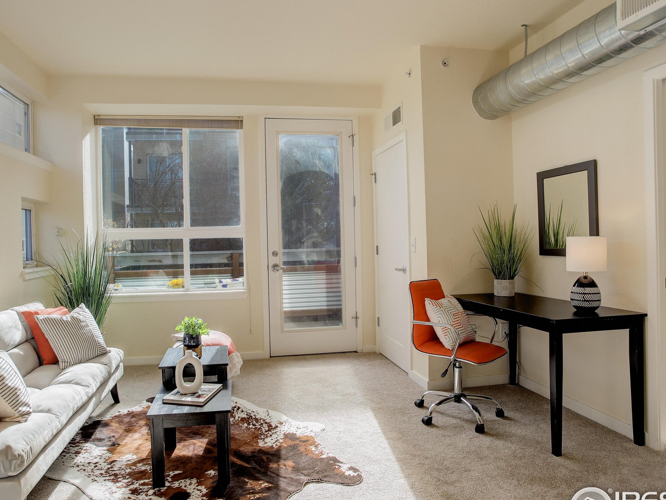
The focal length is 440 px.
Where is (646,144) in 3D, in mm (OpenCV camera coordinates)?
(1815, -618, 2691)

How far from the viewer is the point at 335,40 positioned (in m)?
3.53

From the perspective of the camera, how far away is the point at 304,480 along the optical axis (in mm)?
2247

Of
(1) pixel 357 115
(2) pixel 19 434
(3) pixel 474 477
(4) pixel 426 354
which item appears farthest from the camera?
(1) pixel 357 115

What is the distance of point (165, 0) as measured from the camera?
9.19ft

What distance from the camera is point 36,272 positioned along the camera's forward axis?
143 inches

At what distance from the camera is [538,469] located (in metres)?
2.41

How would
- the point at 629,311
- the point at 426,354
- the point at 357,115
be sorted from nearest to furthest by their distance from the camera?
the point at 629,311
the point at 426,354
the point at 357,115

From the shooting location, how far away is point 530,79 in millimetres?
3158

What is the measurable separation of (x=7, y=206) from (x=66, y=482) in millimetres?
2202

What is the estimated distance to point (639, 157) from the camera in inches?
108

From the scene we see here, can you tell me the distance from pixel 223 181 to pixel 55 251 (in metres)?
1.78

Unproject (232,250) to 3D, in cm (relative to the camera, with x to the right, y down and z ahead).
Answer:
(-110, 0, 468)

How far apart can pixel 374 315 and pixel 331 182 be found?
1561 millimetres

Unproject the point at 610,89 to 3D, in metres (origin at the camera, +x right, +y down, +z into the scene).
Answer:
(1.76, -1.02, 2.93)

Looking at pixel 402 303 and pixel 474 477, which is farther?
pixel 402 303

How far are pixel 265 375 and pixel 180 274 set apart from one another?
4.77 feet

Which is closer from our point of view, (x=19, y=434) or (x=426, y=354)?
(x=19, y=434)

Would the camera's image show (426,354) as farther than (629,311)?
Yes

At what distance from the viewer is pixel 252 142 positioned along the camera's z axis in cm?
462

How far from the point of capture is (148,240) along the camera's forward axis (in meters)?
4.47

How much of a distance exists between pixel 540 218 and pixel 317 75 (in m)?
2.42

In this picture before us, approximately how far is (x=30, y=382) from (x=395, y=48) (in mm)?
3688
